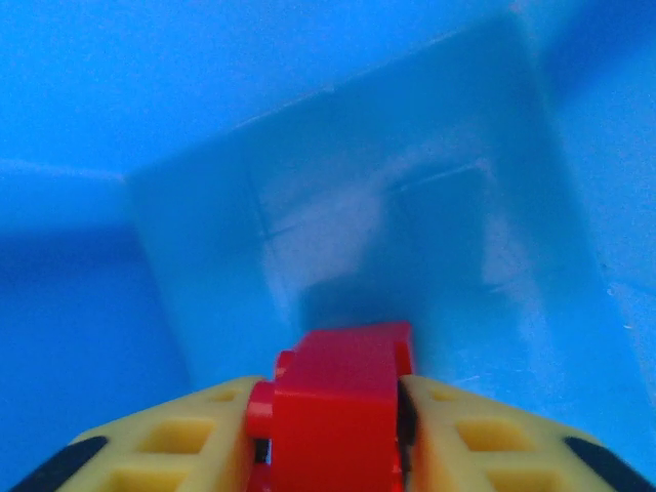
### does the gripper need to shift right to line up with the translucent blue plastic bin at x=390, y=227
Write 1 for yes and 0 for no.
1

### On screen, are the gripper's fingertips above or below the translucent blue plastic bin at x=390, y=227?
below

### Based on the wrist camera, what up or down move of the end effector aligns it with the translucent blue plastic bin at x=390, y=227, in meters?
up 0.028

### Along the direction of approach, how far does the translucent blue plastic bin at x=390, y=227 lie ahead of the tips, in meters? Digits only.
0.033

